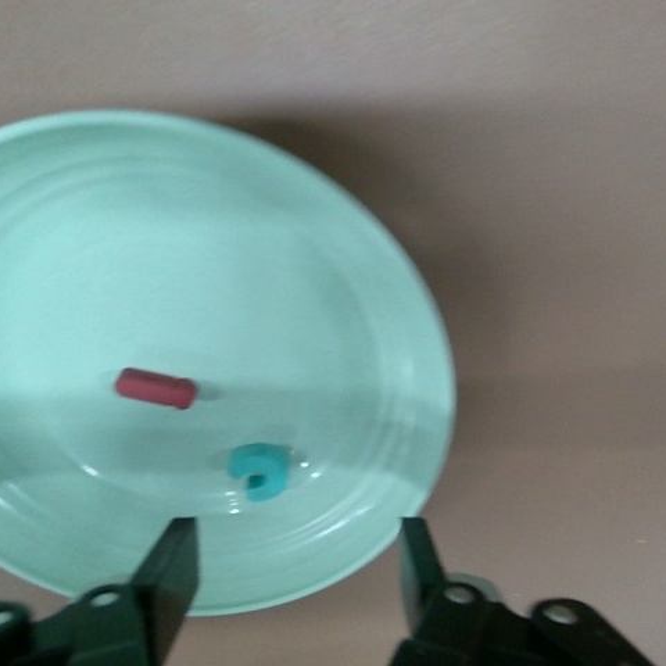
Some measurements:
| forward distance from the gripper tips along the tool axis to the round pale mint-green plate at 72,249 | 18 millimeters |
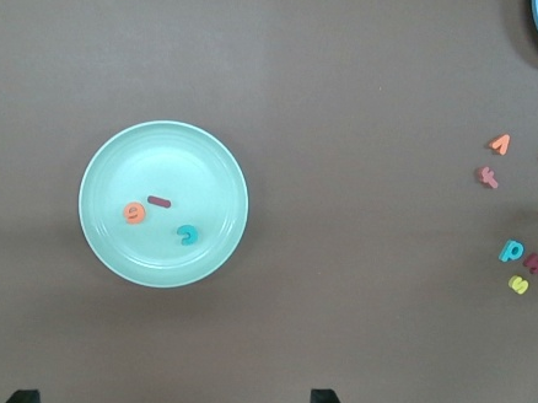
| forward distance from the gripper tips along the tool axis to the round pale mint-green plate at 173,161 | 414 millimeters |
